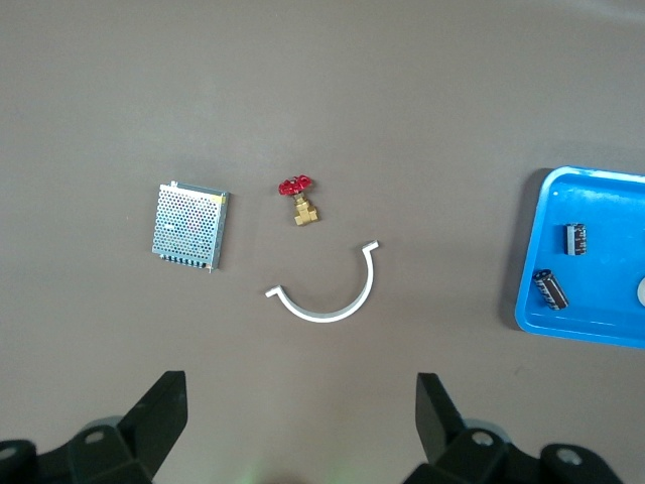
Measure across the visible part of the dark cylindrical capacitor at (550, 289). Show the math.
Physical span ~ 6.5 cm
Endpoints: (540, 271), (561, 307)
Span in pixels = sqrt((561 - 540)**2 + (307 - 271)**2) = 42 px
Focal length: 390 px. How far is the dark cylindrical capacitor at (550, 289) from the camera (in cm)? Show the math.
Depth = focal length * physical span / span in pixels = 390 * 6.5 / 42 = 60.4 cm
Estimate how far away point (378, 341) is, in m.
0.663
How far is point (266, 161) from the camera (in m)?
0.627
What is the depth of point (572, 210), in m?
0.614
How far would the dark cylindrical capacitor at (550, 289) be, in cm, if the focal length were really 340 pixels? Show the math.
Depth = focal length * physical span / span in pixels = 340 * 6.5 / 42 = 52.6 cm
